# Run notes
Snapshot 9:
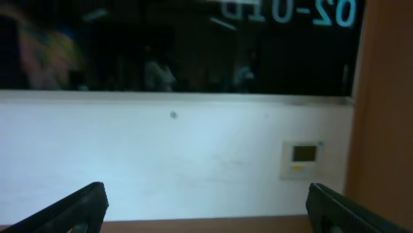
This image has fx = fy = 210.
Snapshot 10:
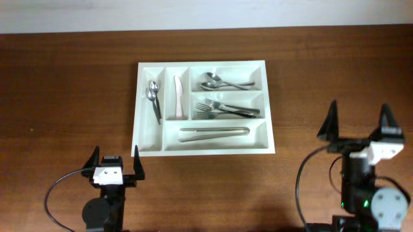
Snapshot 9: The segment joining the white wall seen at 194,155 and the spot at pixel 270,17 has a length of 18.0in.
